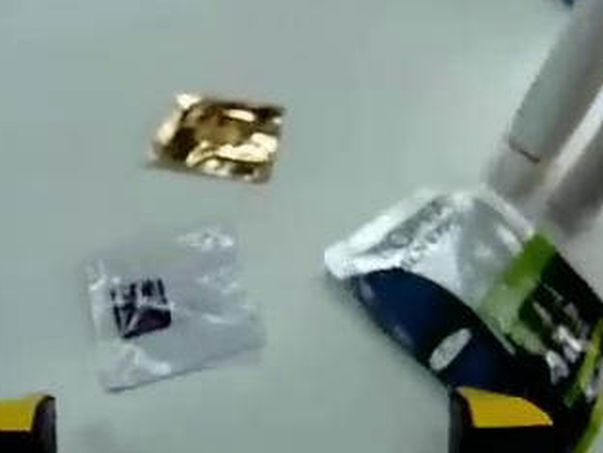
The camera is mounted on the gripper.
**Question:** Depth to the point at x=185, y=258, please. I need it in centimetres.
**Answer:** 16.8 cm.

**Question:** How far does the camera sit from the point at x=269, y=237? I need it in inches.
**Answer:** 7.1 in.

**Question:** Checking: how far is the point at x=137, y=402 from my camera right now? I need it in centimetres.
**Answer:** 12.9 cm.

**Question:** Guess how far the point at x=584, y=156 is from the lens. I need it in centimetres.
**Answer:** 19.0 cm.

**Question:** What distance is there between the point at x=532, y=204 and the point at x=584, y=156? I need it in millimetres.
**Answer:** 49 mm.

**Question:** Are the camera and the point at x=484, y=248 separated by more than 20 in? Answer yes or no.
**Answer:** No.

